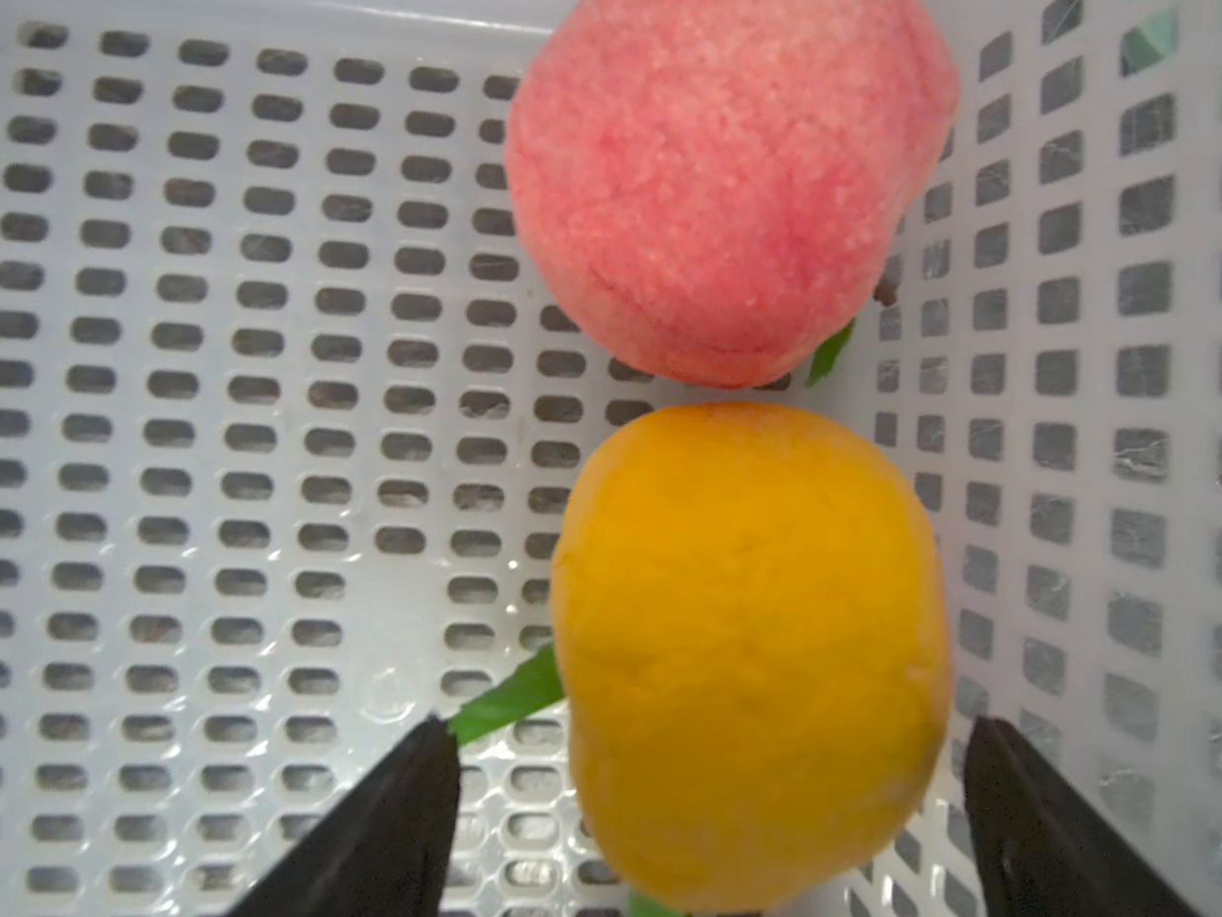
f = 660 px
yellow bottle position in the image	Yellow bottle not visible
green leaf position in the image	(509, 697)
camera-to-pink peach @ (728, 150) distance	8.9 cm
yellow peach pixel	(750, 661)
